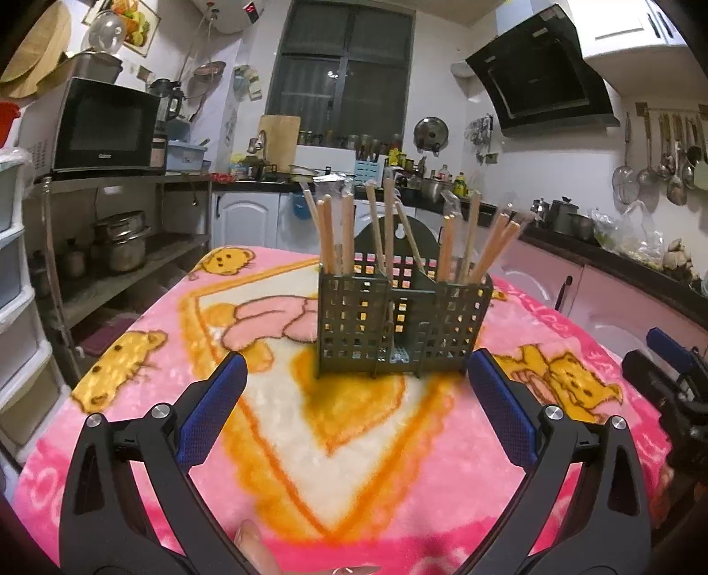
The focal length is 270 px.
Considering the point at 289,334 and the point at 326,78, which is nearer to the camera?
the point at 289,334

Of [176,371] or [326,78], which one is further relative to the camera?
[326,78]

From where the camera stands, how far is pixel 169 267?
1153 millimetres

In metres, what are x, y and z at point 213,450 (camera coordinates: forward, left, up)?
(0.158, 0.107, -0.129)

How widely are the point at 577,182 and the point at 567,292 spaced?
0.84 m

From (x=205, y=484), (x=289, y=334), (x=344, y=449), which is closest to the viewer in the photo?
(x=205, y=484)

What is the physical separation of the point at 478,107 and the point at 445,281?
2.27m

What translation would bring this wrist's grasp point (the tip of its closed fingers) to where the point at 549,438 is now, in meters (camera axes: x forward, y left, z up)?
(-0.076, -0.057, -0.011)

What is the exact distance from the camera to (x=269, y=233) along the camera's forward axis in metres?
1.57

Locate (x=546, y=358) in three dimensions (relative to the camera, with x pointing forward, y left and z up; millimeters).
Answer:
(319, -284, -113)

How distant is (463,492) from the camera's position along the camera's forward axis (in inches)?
5.72

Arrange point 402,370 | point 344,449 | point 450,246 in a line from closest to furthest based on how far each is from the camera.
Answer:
1. point 344,449
2. point 450,246
3. point 402,370

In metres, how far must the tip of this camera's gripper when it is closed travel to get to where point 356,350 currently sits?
0.14

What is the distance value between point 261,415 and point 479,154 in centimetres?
219.4

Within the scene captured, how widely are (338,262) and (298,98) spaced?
2.35 meters

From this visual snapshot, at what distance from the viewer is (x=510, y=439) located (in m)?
0.07

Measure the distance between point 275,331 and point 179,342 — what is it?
0.13m

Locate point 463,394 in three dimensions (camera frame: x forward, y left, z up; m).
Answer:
(0.257, -0.118, -0.120)

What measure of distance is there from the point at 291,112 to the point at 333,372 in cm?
231.7

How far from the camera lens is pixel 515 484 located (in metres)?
0.14

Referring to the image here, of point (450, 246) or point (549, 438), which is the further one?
point (450, 246)

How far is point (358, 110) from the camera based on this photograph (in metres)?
1.97

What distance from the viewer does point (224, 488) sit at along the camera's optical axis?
5.13 inches

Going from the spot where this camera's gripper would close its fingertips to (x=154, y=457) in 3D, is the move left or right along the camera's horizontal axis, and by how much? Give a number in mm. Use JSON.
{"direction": "left", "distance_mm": 50}

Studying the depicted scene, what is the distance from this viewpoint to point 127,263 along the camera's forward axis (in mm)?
737

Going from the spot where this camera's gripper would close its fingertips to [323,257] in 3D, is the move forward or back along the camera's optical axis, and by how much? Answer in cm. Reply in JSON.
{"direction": "forward", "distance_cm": 10.0}

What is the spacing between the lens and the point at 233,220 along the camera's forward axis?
150.8 cm
